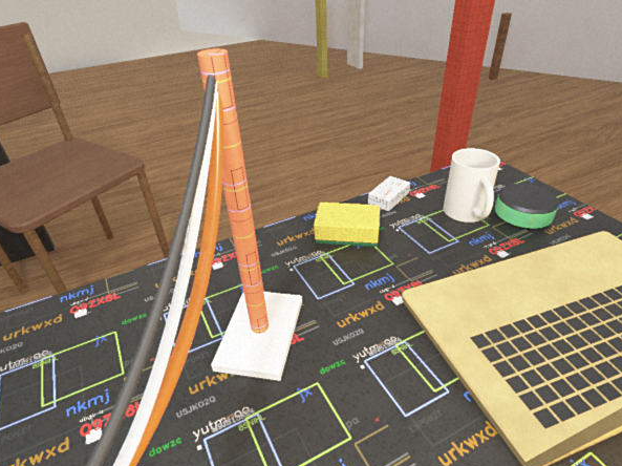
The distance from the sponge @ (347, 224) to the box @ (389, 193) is 12.7 cm.
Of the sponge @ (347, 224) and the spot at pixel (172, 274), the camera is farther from the sponge @ (347, 224).
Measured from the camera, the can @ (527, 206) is 62.3 cm away.
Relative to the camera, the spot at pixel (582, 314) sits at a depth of 48.4 cm.
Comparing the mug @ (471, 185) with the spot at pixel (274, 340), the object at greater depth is the mug @ (471, 185).
